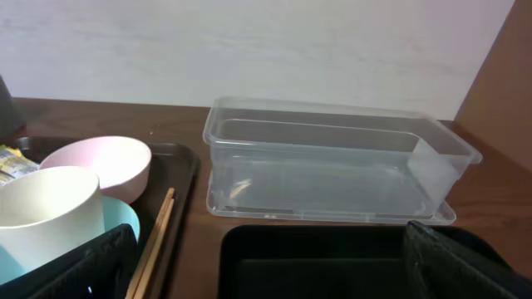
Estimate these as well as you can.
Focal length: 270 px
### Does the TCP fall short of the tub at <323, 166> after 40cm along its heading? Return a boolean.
False

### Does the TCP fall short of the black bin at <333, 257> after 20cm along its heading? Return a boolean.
False

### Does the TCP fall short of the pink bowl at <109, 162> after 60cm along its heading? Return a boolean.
False

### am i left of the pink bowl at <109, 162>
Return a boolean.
False

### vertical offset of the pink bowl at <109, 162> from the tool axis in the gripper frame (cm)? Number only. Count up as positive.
-9.8

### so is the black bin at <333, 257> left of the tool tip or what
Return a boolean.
False

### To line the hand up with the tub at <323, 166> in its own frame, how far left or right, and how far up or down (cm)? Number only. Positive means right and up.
(+6.7, -7.6)

